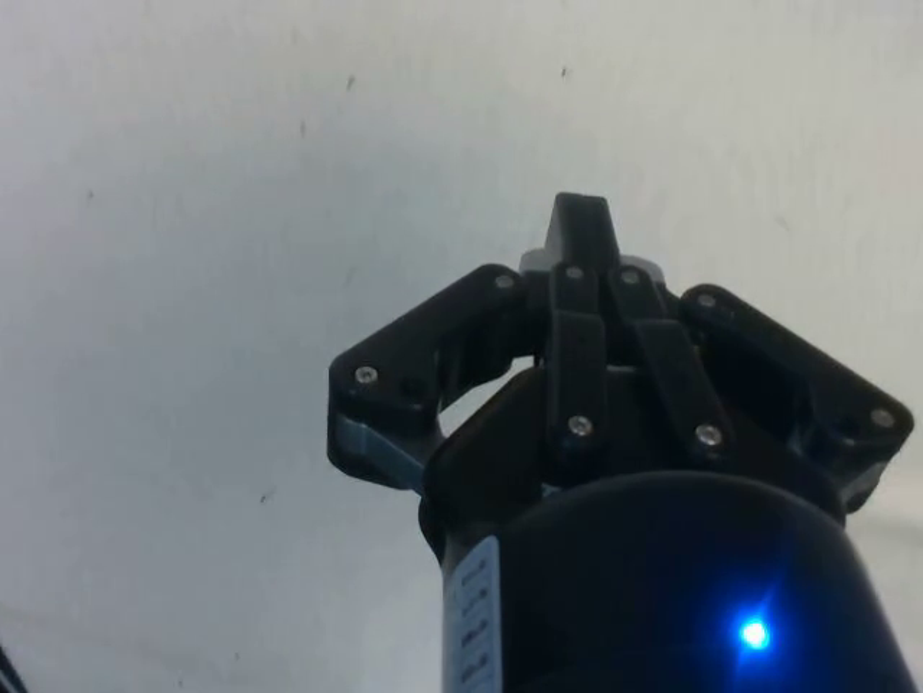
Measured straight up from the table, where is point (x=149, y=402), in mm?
0
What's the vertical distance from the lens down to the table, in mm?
418
